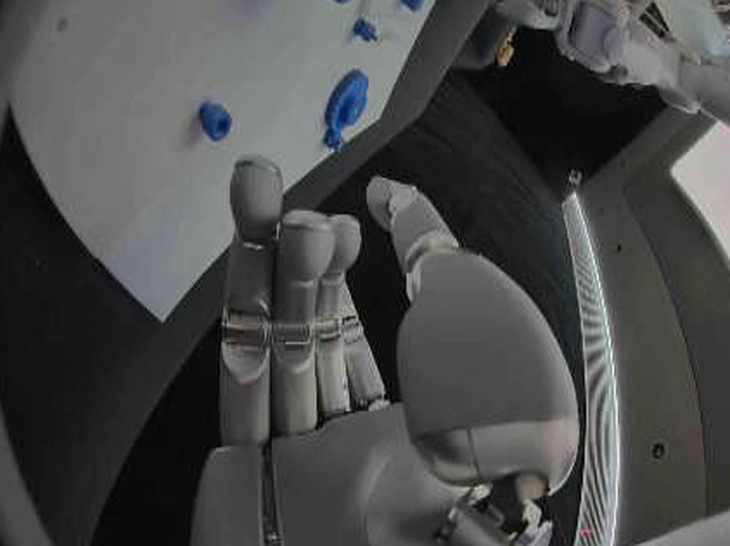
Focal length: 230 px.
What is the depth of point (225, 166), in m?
0.132
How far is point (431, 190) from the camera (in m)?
1.060
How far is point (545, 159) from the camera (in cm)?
210.9
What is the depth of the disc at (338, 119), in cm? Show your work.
Physical span ≈ 7.6 cm
Edge pixels: (326, 146), (362, 73)
Apparent span = √((362 - 326)² + (146 - 73)²) = 81 px
Distance from the camera = focal length · physical span / apparent span = 230 · 7.6 / 81 = 21.6 cm
